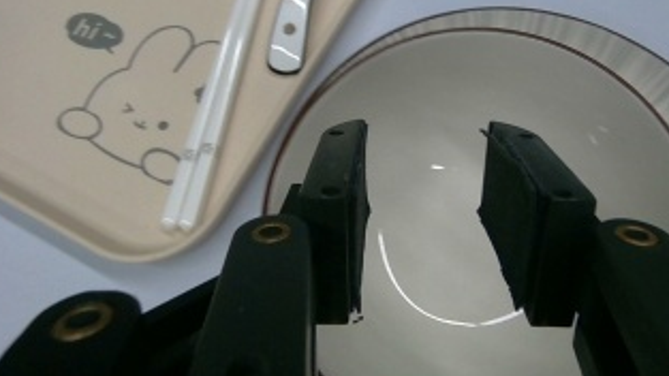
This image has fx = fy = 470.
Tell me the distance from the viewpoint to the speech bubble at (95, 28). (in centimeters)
23.0 centimeters

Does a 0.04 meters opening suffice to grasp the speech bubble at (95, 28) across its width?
Yes

